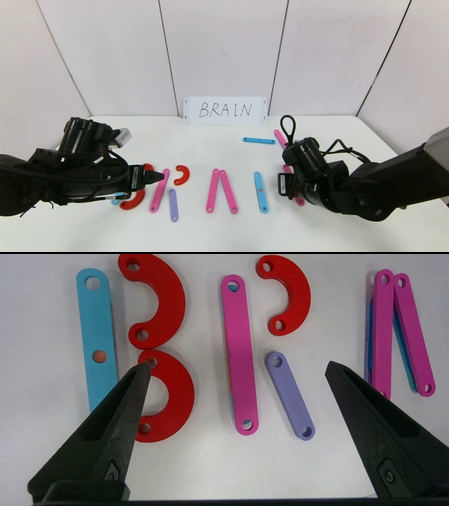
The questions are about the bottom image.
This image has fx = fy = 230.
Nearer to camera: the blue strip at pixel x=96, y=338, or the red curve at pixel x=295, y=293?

blue strip

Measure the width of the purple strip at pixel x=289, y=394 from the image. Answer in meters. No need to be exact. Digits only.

0.02

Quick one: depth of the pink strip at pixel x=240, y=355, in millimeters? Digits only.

188

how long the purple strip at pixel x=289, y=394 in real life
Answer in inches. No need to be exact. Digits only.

3

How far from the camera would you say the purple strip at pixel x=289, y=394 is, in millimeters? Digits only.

201

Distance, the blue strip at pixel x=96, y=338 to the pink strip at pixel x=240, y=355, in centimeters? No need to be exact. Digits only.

11

